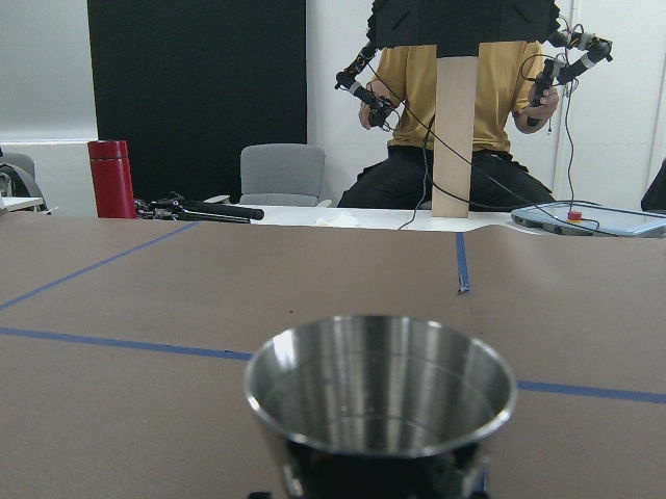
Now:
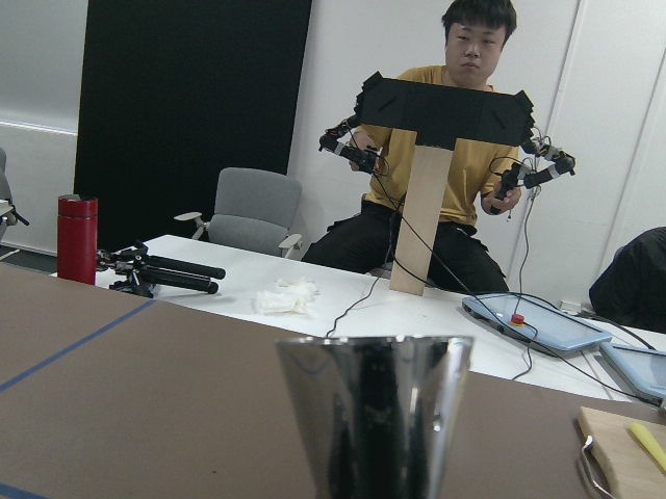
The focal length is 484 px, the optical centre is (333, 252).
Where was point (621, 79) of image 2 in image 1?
out of view
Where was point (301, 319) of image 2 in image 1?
hidden
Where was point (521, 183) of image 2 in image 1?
[556, 82]
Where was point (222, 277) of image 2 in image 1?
[260, 217]
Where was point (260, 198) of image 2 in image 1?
[285, 171]
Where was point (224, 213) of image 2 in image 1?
[251, 192]
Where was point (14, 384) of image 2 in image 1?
[70, 279]
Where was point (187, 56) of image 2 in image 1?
[192, 43]
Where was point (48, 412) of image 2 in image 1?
[108, 292]
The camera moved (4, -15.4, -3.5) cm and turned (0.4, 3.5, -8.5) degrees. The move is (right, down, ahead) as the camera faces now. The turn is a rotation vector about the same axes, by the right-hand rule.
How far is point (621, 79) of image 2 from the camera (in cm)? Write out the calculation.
In image 1: out of view, so can't triangulate
Depth by eye ≈ 224.1 cm
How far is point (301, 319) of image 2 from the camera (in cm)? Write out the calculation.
In image 1: hidden, so can't triangulate
Depth by eye ≈ 104.9 cm
